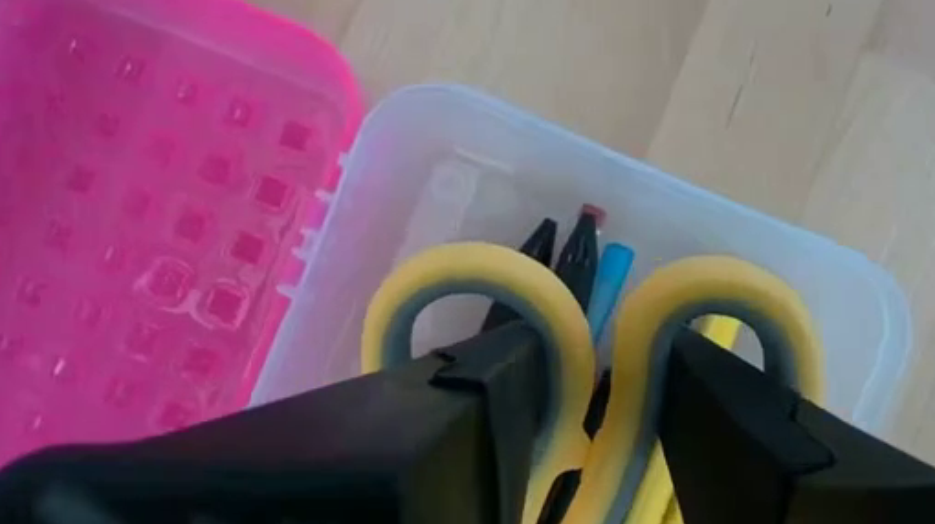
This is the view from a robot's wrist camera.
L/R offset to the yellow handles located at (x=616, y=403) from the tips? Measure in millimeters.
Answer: right: 6 millimeters
